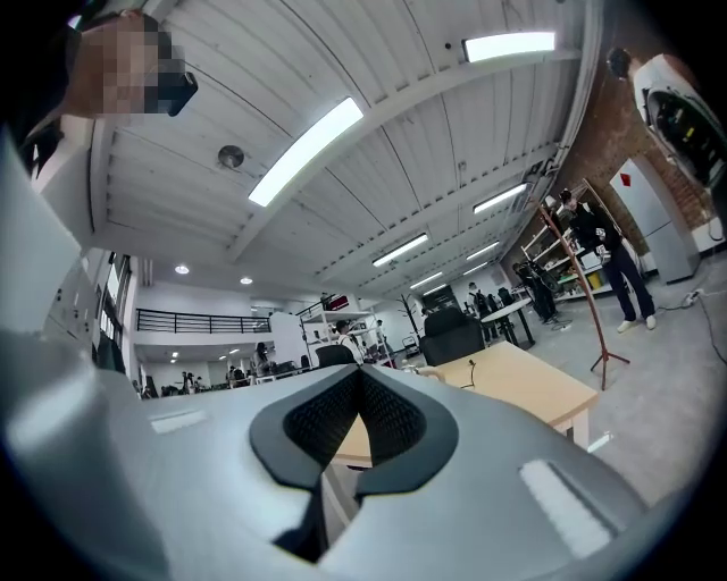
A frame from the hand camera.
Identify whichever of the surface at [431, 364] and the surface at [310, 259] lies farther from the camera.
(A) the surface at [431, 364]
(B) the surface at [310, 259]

B

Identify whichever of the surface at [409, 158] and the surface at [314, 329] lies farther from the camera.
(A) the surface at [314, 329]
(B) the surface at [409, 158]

A

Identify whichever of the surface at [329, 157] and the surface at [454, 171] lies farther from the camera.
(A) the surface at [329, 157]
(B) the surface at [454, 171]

B

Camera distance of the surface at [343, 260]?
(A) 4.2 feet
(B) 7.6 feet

B

